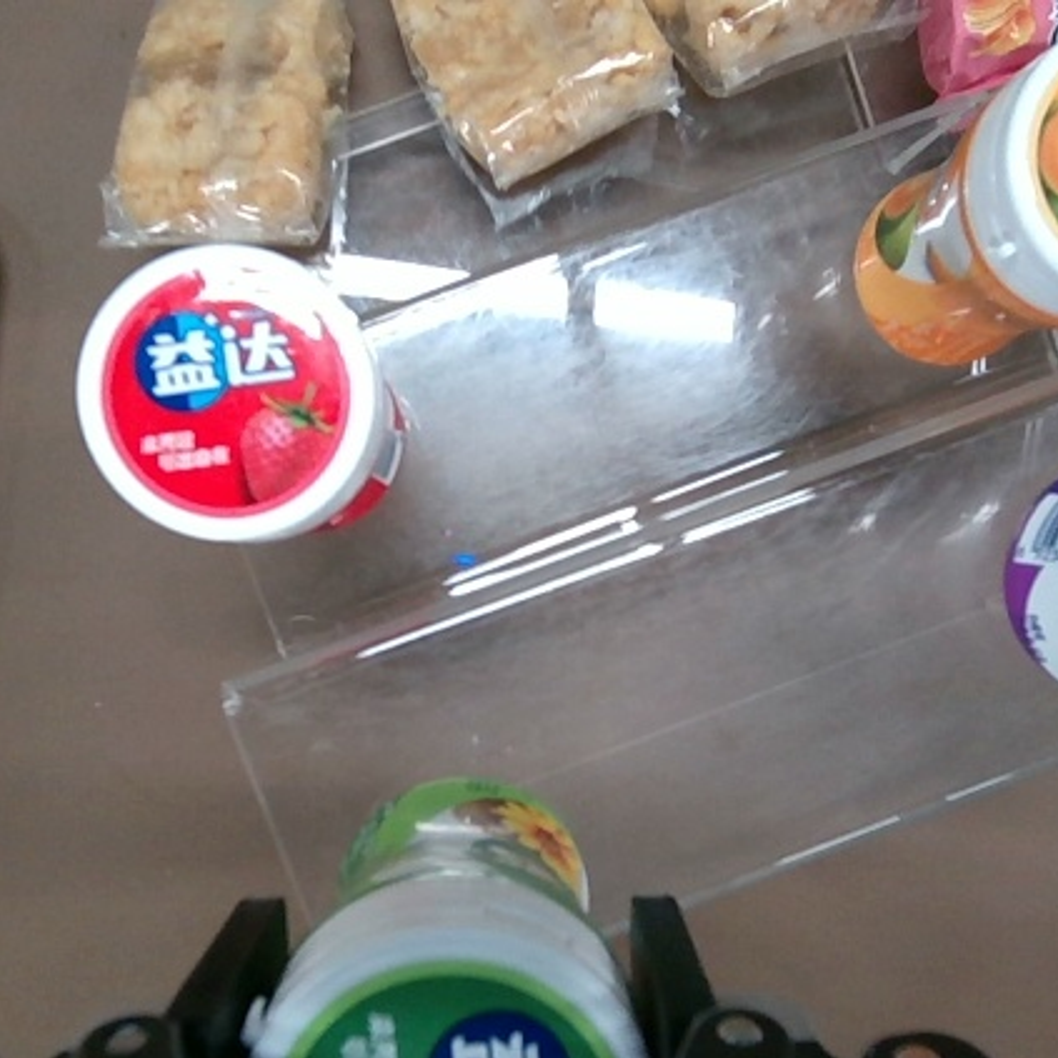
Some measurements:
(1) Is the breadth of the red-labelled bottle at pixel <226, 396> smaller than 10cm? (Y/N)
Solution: Y
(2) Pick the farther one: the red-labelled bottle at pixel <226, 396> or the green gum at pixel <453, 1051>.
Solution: red-labelled bottle
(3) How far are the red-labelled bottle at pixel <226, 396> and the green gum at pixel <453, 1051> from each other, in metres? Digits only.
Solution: 0.120
